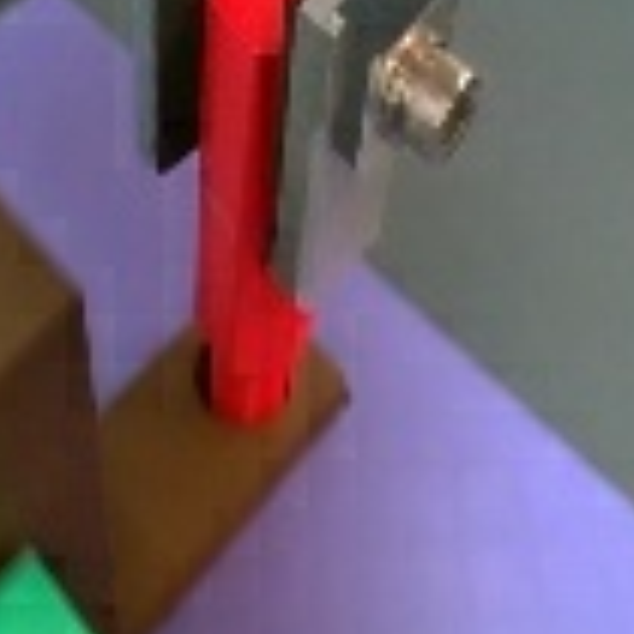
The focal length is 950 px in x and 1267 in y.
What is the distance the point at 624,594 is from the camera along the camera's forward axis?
18.3 cm

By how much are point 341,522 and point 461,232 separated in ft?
0.433

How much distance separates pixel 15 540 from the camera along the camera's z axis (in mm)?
119

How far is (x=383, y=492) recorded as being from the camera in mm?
190

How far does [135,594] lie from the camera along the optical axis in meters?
0.164

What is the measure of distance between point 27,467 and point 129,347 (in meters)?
0.088

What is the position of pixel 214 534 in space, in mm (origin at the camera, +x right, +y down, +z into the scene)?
(-19, 30, 173)

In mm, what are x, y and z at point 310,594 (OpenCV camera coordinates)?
(-1, 39, 177)

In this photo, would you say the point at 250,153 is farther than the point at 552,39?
No

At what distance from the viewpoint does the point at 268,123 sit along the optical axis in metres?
0.139

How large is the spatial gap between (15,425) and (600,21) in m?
0.296

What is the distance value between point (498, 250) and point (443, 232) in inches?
0.66

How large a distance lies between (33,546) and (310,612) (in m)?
0.067

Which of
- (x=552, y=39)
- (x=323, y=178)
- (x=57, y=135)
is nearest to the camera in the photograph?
(x=323, y=178)

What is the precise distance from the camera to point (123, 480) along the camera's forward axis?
0.573 ft

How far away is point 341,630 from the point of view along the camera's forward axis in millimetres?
174

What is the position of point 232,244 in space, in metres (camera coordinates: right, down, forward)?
(-0.014, -0.009, 0.154)

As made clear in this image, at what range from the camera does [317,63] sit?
11.7cm

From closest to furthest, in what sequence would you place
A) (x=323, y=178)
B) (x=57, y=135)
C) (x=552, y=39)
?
(x=323, y=178)
(x=57, y=135)
(x=552, y=39)

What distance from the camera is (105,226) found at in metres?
0.219

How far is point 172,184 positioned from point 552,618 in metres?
0.113
